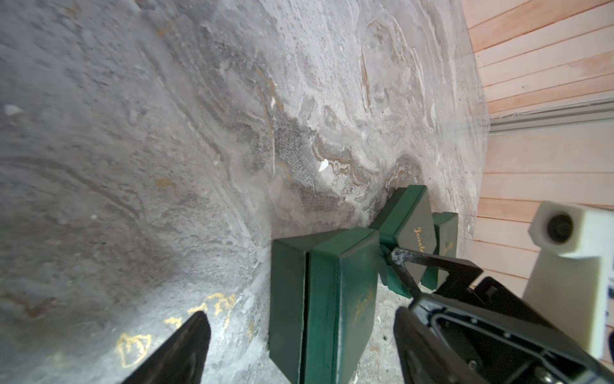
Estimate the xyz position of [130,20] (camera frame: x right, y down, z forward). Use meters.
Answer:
(-0.073, -0.071, 0.093)

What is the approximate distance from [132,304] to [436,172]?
0.399 metres

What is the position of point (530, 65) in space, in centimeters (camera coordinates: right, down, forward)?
(49.0, -26.2, 46.0)

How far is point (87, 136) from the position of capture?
0.087 meters

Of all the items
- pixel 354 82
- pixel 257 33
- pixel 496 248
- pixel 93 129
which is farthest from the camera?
pixel 496 248

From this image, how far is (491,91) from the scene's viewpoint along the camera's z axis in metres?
0.542

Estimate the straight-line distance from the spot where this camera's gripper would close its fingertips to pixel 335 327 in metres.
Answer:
0.034

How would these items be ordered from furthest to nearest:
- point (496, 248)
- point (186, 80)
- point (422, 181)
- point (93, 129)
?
point (496, 248), point (422, 181), point (186, 80), point (93, 129)

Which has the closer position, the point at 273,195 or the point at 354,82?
the point at 273,195

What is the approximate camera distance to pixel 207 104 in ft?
0.378

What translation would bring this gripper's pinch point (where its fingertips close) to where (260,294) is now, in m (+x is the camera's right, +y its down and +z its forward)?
(-0.028, 0.012, 0.051)

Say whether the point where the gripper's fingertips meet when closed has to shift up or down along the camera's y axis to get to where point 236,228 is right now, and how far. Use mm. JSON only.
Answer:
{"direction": "up", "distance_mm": 32}

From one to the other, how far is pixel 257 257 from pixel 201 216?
4.5 cm

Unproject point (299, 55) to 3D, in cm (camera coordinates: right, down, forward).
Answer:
(-0.2, -9.3, 15.2)

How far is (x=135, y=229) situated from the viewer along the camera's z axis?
99 millimetres

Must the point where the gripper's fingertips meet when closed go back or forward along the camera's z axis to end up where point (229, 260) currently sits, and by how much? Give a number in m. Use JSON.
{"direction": "forward", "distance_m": 0.035}

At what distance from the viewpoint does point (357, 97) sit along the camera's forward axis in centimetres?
20.0

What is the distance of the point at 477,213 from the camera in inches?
24.49

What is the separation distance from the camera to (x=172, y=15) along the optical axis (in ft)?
0.336

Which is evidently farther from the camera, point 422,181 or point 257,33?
point 422,181

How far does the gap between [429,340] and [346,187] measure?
13.6 centimetres

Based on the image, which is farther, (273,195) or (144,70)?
(273,195)

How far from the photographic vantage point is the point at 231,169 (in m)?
0.127

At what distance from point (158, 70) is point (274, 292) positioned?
135mm

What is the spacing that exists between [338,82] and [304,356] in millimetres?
188

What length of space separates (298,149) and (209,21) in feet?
0.278

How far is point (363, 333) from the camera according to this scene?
15.3 centimetres
